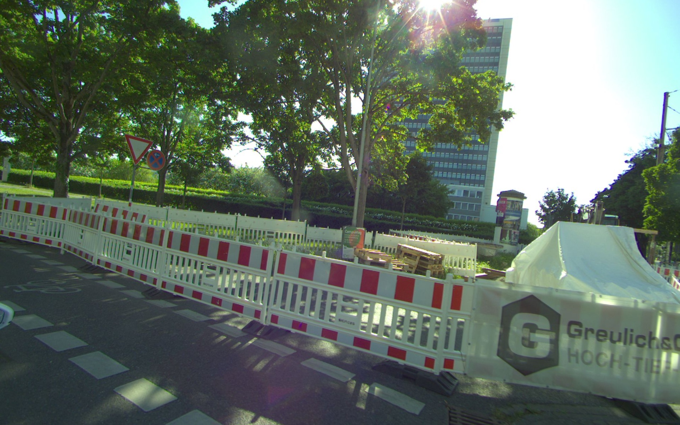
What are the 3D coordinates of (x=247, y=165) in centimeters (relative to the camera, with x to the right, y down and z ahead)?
(-1518, -871, 5607)

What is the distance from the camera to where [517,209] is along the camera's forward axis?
20.5 metres

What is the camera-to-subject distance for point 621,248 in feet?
35.1

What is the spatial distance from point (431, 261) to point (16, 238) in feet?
34.1

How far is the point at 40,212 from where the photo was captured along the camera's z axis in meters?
8.17

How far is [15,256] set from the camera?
717 cm

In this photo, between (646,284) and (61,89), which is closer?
(646,284)

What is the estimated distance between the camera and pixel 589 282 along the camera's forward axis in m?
9.57

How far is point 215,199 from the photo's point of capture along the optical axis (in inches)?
1403

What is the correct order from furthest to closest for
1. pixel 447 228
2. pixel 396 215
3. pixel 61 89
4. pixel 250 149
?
pixel 396 215, pixel 447 228, pixel 250 149, pixel 61 89

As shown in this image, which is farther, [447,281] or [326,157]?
[326,157]

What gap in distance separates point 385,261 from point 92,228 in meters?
6.49

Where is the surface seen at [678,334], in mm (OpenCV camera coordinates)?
(3458, 1109, 3591)

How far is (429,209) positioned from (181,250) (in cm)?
4190

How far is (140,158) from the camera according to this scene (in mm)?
9635

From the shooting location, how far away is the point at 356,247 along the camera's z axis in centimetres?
985

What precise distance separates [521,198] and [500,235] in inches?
92.6

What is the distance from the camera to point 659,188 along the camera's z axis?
15144mm

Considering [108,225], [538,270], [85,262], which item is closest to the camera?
[108,225]

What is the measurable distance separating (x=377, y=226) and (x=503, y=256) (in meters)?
14.6

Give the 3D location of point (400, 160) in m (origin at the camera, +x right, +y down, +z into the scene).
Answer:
(3.11, -3.14, 18.40)

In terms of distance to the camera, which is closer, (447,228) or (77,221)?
(77,221)

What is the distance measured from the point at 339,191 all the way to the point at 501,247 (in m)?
34.2
